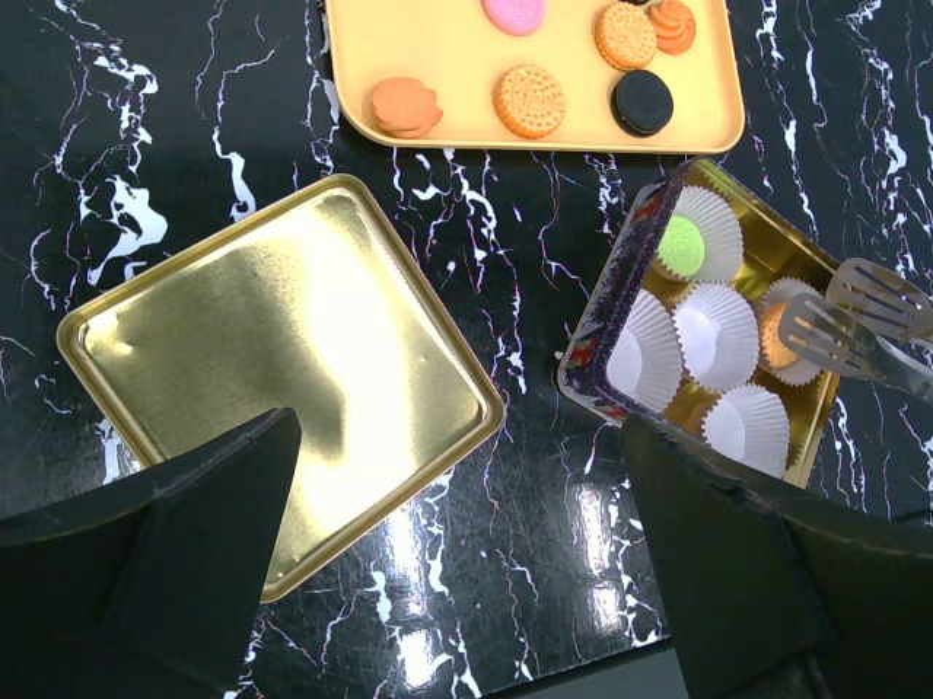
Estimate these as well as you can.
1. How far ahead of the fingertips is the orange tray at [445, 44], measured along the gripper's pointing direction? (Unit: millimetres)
Approximately 305 mm
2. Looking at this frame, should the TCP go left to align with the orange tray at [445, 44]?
Yes
